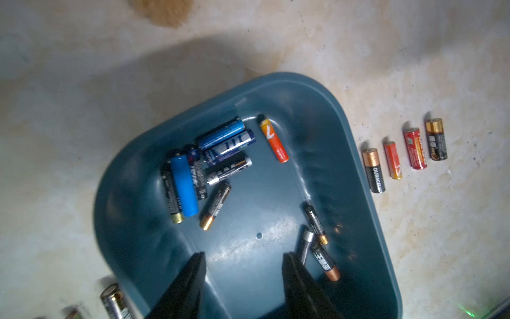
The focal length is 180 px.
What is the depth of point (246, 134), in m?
0.152
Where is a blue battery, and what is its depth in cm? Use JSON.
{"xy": [234, 127], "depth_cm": 14.7}
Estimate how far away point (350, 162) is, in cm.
13.3
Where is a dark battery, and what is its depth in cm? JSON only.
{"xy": [370, 155], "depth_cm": 20.1}
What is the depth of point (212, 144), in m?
0.146
